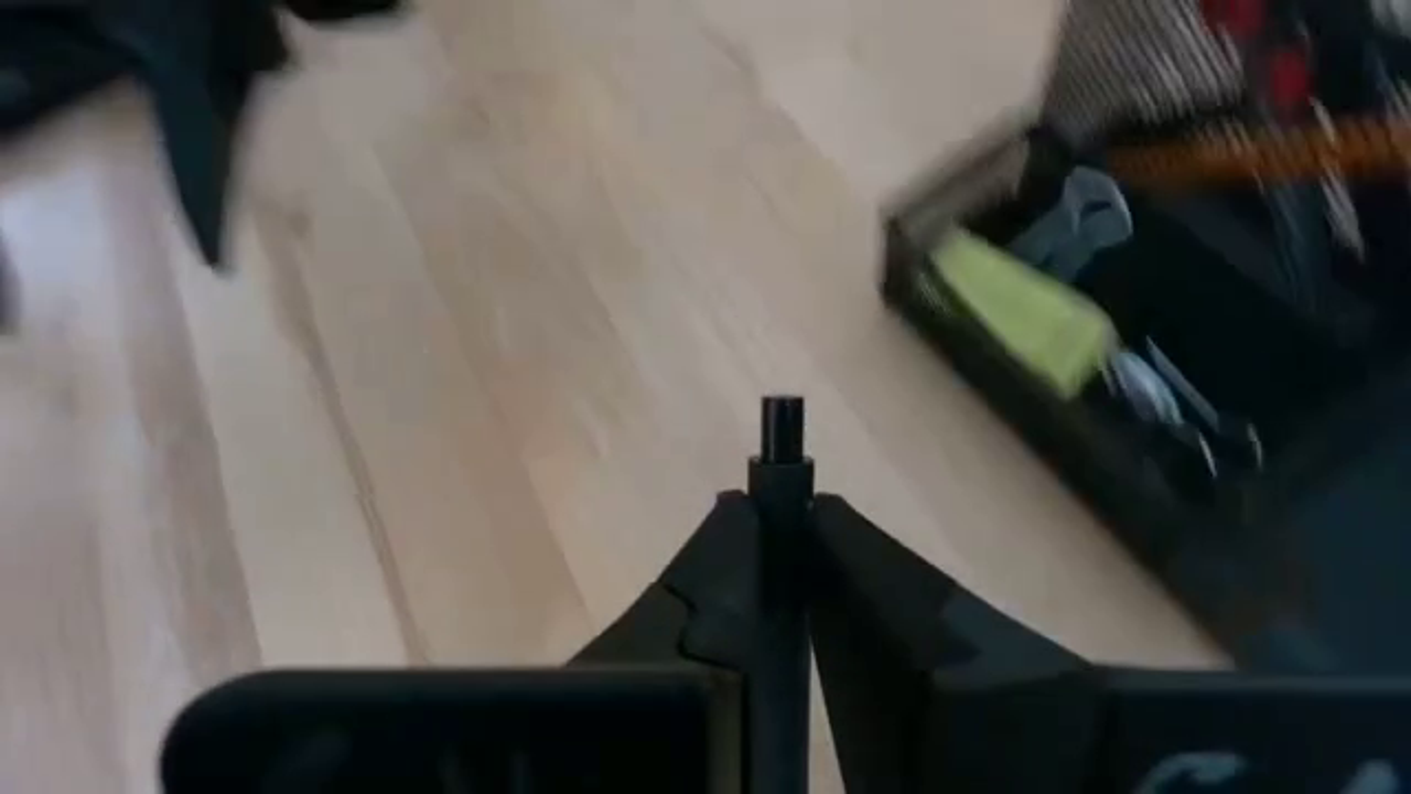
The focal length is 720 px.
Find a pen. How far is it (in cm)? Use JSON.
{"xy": [783, 433], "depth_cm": 10.8}
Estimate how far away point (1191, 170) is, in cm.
16.1
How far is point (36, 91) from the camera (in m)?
0.338
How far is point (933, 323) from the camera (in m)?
0.198
